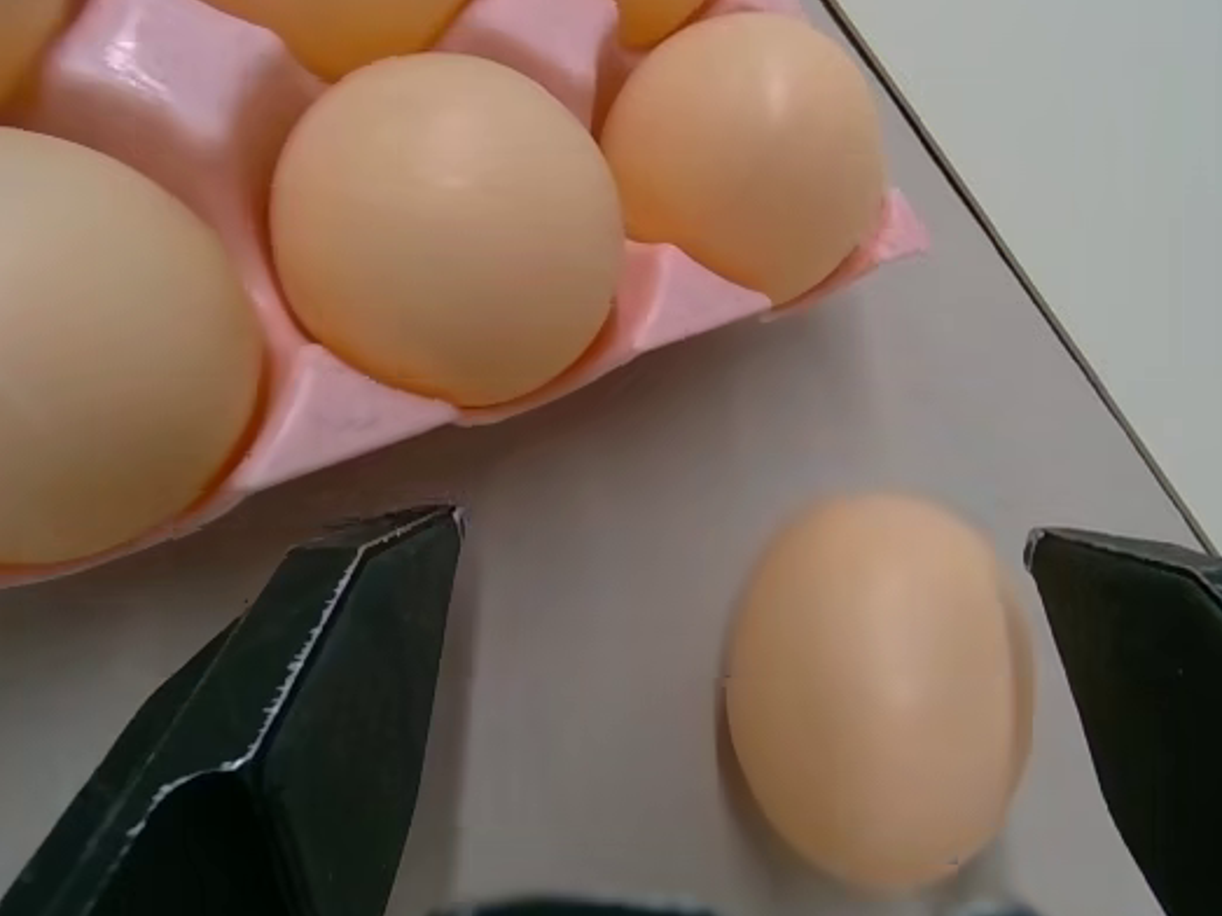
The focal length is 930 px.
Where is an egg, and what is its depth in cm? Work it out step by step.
Pixel: (879, 660)
Edges: (878, 496), (878, 891)
Apparent size = 891 − 496 = 395 px
Actual size ≈ 4.7 cm
Depth = focal length × actual size ÷ apparent size = 930 × 4.7 ÷ 395 = 11.1 cm
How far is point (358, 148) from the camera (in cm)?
9.1
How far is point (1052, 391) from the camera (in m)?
0.171
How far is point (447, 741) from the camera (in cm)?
10.3
